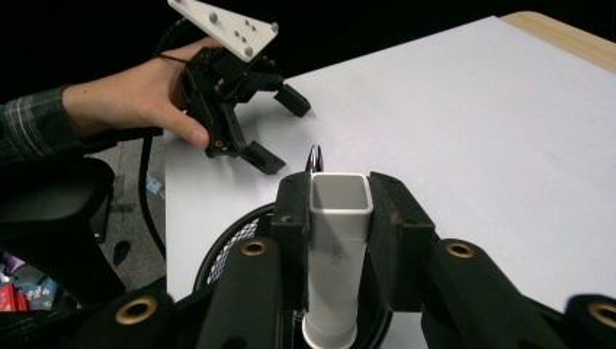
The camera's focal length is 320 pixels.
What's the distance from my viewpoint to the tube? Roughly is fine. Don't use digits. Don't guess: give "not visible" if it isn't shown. Ten centimetres
